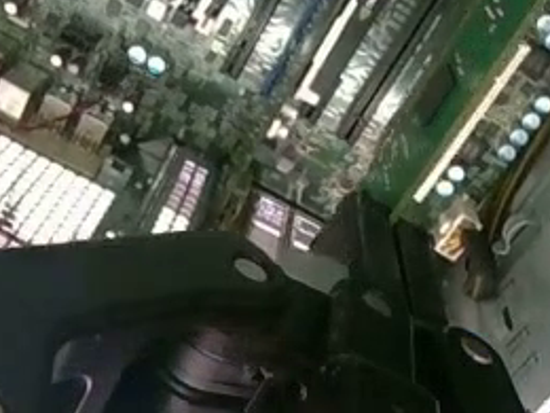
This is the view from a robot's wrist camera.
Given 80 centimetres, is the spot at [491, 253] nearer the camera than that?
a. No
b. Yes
b. Yes
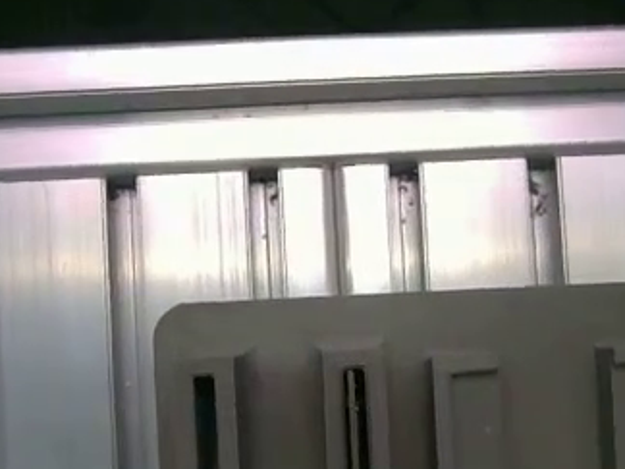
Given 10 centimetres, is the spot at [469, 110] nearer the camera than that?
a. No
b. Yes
a. No
